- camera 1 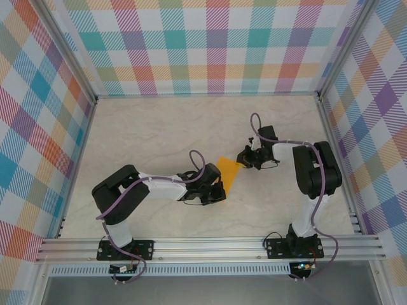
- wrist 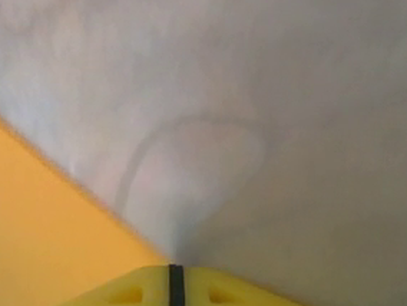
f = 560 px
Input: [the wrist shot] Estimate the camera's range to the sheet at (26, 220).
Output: 0.136 m
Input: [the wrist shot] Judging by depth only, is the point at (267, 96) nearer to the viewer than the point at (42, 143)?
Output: yes
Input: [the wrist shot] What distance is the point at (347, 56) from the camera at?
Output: 0.061 m
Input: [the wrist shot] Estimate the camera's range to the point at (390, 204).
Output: 0.065 m
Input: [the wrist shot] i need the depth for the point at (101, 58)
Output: 0.089 m
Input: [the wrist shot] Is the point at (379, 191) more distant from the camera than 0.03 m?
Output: yes
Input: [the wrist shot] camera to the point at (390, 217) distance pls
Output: 0.066 m
